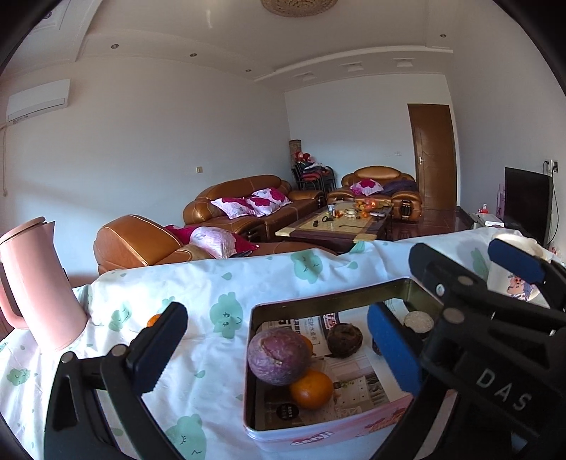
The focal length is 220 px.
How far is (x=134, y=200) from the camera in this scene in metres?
1.997

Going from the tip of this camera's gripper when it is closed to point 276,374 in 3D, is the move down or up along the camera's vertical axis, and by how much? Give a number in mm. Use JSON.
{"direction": "down", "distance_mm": 61}

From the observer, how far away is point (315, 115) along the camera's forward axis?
4029 millimetres

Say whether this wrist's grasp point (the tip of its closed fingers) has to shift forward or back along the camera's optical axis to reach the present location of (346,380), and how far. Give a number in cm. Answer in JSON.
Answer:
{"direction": "forward", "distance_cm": 3.6}

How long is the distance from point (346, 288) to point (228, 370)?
16.9 cm

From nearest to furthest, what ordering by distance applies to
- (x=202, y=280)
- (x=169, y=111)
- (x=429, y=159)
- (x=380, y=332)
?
(x=380, y=332) → (x=202, y=280) → (x=169, y=111) → (x=429, y=159)

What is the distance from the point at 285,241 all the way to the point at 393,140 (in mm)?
3414

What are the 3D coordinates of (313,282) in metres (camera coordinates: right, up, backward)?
(0.047, -0.051, -0.269)

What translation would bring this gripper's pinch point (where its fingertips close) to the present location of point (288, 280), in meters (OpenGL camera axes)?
(0.015, -0.015, -0.150)

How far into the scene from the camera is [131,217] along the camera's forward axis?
1.170 meters

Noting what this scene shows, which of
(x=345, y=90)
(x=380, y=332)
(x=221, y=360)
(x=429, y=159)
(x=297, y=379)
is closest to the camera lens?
(x=380, y=332)

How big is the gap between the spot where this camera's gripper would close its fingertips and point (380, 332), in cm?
6.6

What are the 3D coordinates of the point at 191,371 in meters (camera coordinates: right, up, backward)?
(-0.095, -0.144, -0.196)

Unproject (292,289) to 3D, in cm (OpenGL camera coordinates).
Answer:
(2.0, -6.1, -27.4)

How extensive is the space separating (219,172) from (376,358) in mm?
3174

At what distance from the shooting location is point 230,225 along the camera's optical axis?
6.857ft

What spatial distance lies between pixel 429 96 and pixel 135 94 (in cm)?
485.4

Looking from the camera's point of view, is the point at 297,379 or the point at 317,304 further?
the point at 317,304

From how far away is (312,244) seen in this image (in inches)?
61.79

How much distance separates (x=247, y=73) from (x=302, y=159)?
2.076 meters

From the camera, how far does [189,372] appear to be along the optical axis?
194 millimetres

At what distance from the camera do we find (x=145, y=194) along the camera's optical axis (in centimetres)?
210.3

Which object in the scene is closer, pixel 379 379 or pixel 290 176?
pixel 379 379

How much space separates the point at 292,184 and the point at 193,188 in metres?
2.304

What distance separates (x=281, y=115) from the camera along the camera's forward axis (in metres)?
4.136

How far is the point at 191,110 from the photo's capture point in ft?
7.983

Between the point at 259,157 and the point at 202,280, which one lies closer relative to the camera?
the point at 202,280
